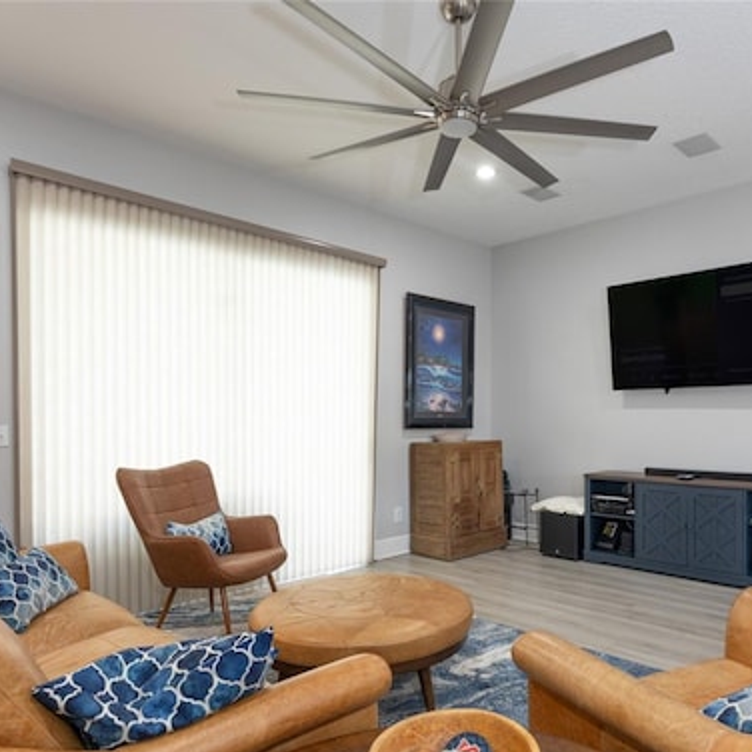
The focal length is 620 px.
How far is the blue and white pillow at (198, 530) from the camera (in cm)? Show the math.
Endpoints: (166, 532), (230, 532)
Physical span ≈ 36.9 cm
Span in pixels = 230 - 166 = 64 px
Distance = focal length · physical span / span in pixels = 620 · 36.9 / 64 = 357.5 cm
